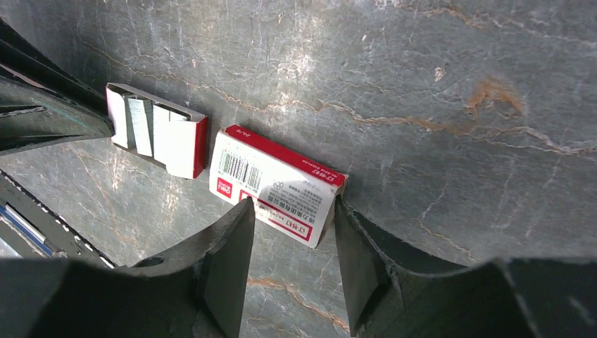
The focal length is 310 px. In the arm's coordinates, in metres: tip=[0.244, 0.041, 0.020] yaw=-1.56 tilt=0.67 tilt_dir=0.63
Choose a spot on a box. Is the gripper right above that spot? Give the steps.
Box: at (260, 170)
Going straight down, the gripper lands at: (293, 204)
Error right in the picture ≈ -0.018 m
Error up in the picture ≈ 0.016 m
Picture right, in the arm's axes = (cos(yaw), sin(yaw)) = (cos(-1.56), sin(-1.56)) = (0.011, -1.000)
Picture up, in the arm's axes = (-sin(yaw), cos(yaw)) = (1.000, 0.011)
Move = error right · picture right + error up · picture up = -0.018 · (0.011, -1.000) + 0.016 · (1.000, 0.011) = (0.016, 0.018) m
Target = tip + move = (0.244, 0.041) + (0.016, 0.018) = (0.260, 0.059) m
Distance to move = √(0.016² + 0.018²) = 0.024 m
Lined up (within 0.02 m)? 0.024 ≥ 0.02, so no
